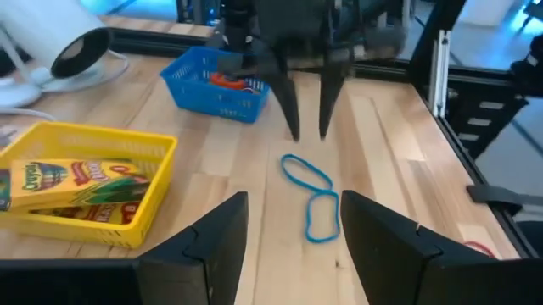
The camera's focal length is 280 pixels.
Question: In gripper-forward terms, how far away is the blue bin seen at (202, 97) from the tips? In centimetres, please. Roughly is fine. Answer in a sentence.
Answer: The blue bin seen at (202, 97) lies ahead of the gripper tips, along the gripper axis, by 30 centimetres.

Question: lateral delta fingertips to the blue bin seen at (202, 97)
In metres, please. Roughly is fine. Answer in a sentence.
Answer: In the left-right direction, the blue bin seen at (202, 97) is displaced from the claw by 0.11 metres to the left.

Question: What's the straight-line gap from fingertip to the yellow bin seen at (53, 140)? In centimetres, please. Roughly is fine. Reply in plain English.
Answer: Straight-line range from the fingertips to the yellow bin seen at (53, 140): 31 centimetres.

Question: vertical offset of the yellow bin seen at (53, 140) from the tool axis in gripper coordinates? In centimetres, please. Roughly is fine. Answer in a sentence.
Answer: The TCP, moving up or down in the end effector's frame to center on the yellow bin seen at (53, 140), needs to go 3 centimetres down.

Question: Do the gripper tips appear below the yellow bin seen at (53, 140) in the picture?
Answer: Yes.

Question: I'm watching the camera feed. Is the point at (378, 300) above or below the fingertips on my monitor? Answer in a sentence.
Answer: In the picture, the point at (378, 300) is below the fingertips.

